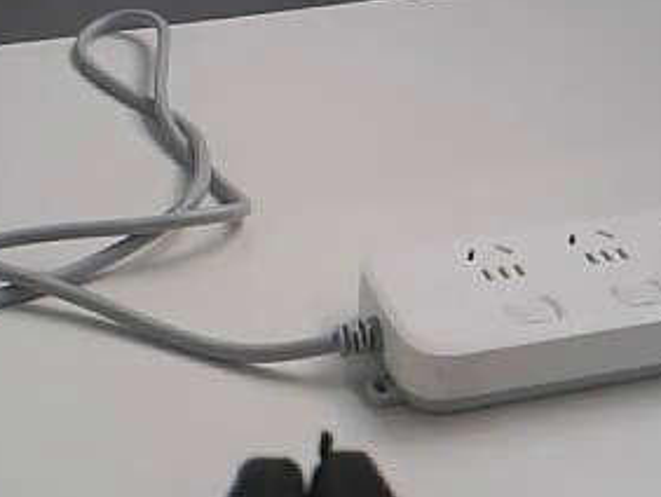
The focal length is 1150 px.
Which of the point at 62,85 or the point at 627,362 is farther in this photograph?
the point at 62,85

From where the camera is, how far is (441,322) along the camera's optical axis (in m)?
0.393

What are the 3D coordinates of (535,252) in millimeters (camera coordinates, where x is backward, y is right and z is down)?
(-425, 75, 1)

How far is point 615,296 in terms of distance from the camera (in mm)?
408

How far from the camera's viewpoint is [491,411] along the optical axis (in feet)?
1.307

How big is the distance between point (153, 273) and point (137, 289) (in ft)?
0.044

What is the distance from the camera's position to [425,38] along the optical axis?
26.39 inches

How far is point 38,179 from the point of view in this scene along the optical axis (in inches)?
20.78

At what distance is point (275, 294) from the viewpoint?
1.488 feet

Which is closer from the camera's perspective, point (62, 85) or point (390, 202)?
point (390, 202)

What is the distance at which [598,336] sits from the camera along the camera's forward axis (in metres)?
0.400

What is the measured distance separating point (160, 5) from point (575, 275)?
23.43 inches

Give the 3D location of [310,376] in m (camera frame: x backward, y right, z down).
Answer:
(-0.412, -0.007, 0.046)

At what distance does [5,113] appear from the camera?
1.903 ft

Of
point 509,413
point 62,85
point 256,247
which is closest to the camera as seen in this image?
point 509,413

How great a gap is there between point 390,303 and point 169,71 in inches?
11.02

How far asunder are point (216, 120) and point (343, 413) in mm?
229

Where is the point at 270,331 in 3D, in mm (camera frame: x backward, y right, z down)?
(-434, -23, 32)

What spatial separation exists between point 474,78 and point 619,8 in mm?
143

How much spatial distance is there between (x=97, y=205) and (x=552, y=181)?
0.676ft

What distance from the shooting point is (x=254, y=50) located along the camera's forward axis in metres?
0.652

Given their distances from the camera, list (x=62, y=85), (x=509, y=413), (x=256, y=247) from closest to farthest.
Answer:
(x=509, y=413)
(x=256, y=247)
(x=62, y=85)

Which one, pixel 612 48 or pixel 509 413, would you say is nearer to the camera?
pixel 509 413
